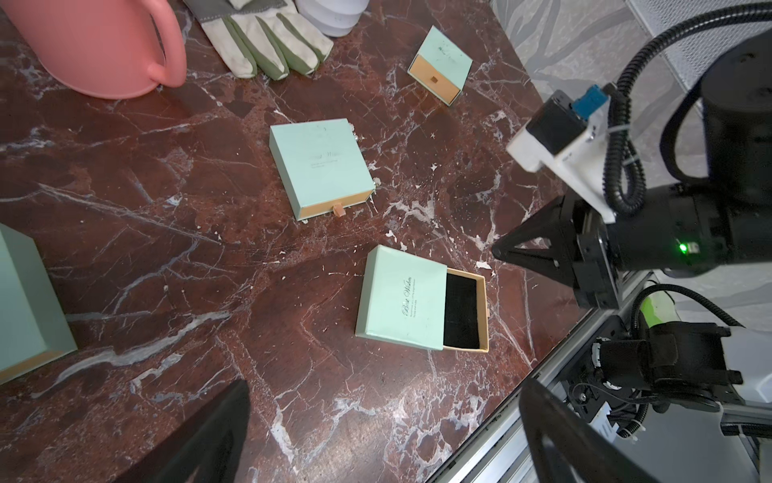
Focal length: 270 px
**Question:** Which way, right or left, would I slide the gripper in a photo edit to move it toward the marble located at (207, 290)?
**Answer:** Left.

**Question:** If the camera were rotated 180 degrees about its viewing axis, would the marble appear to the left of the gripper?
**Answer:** No.

